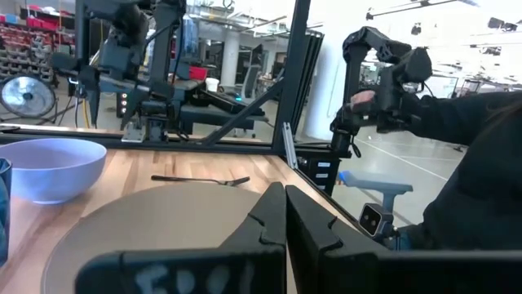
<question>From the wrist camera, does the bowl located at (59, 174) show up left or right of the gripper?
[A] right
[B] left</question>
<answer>B</answer>
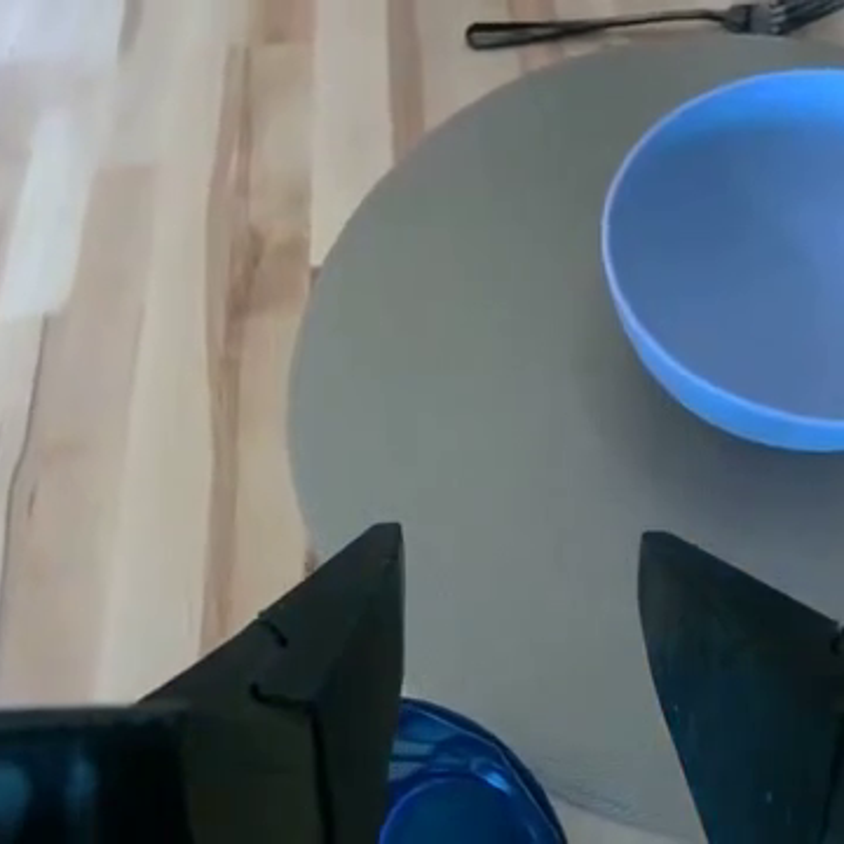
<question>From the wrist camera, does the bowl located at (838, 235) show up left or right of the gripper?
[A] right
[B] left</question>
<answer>A</answer>
